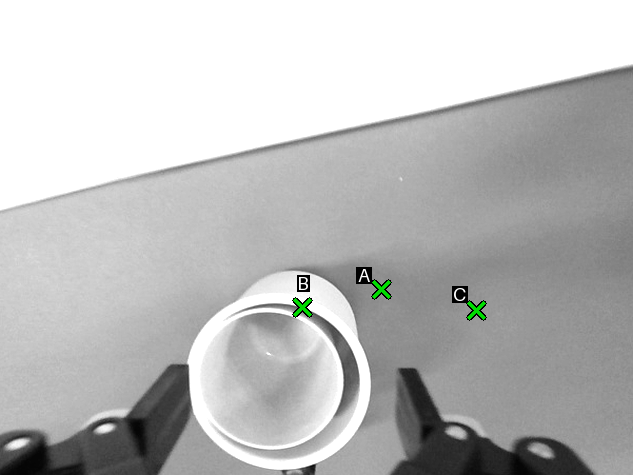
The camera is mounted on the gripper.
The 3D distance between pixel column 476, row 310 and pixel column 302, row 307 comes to 5.5 in.
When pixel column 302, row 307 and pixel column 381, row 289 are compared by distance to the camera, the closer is pixel column 302, row 307.
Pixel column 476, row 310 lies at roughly 11.0 in from the camera.
